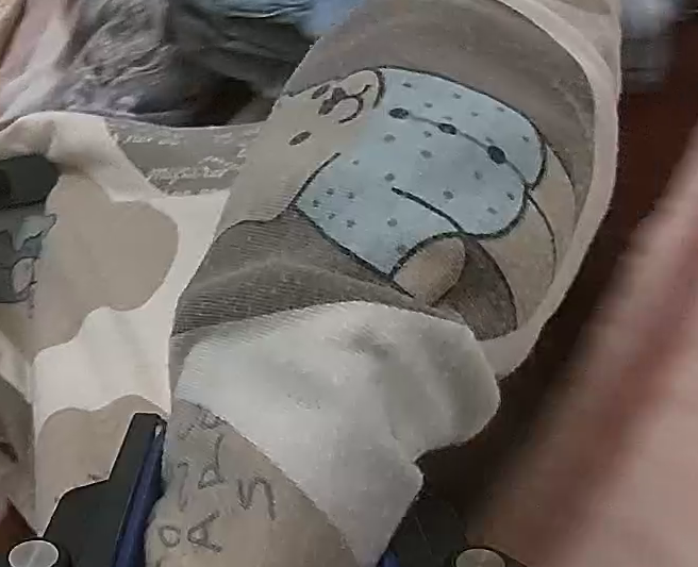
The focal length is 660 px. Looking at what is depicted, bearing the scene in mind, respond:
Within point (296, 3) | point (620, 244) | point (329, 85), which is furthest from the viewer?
point (296, 3)

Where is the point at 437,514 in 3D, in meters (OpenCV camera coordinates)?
(0.014, 0.035, 0.096)

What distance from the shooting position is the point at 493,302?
102 millimetres

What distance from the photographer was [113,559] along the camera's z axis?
76mm

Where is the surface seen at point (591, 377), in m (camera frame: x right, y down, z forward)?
(0.076, 0.029, 0.194)

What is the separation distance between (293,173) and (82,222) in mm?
143

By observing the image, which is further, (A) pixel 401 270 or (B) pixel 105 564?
(A) pixel 401 270

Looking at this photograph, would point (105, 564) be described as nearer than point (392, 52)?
Yes

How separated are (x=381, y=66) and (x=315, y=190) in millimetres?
29

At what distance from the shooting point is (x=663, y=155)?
9.09 inches

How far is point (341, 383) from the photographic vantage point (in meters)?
0.08

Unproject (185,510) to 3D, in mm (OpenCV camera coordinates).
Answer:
(-21, 31, 83)

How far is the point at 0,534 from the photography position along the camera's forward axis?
292mm

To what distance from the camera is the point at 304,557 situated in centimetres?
7.7

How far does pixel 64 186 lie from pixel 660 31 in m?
0.25

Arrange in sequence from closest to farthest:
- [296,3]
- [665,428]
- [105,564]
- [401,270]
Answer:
[105,564] < [401,270] < [665,428] < [296,3]

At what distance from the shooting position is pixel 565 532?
0.17 meters

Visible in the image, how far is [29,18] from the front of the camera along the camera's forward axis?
2.159 ft

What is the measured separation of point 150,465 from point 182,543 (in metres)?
0.02

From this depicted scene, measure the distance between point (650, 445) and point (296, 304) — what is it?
0.431 ft

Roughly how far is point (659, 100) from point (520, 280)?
0.19m

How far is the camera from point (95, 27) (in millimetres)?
422

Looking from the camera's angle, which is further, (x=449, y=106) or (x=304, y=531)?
(x=449, y=106)
